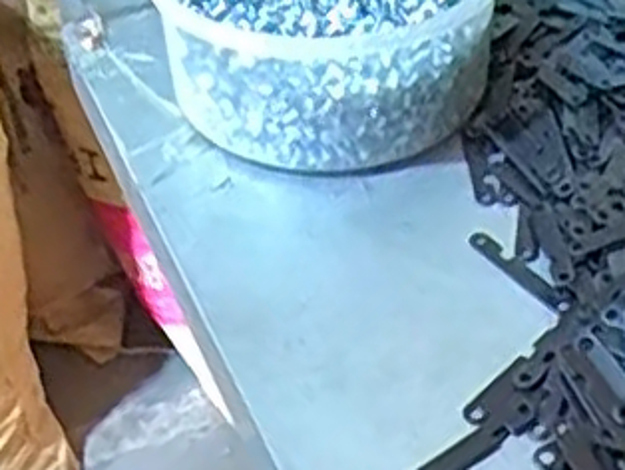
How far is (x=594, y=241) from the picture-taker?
1.403 ft

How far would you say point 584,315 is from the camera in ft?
1.310

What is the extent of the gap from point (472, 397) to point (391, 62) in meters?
0.147

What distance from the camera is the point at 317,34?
1.588 feet

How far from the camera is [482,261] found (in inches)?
17.29

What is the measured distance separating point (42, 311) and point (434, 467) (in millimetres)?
1228

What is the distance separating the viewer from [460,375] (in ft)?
1.308

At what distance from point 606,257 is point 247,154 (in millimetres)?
156

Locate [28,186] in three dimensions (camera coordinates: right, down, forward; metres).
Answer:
(-0.365, -0.064, 1.517)

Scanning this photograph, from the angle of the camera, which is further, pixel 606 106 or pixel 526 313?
pixel 606 106

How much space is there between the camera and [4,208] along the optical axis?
4.257 ft

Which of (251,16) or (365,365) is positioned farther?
(251,16)

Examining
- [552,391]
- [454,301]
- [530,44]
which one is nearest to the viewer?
[552,391]

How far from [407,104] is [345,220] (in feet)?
0.174

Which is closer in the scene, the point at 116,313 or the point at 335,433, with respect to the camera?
the point at 335,433

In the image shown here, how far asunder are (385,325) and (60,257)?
116.3cm

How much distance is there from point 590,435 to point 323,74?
0.183m

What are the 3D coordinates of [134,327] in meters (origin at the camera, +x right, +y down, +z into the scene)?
(-0.232, 0.120, 1.542)

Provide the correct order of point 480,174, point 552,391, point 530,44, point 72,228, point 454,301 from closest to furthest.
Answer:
point 552,391, point 454,301, point 480,174, point 530,44, point 72,228

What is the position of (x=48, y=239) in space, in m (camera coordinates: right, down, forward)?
(-0.342, 0.006, 1.531)

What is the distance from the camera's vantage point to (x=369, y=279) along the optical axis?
441 millimetres

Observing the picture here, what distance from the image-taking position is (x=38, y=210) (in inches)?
59.97

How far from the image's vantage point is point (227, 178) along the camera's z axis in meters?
0.488
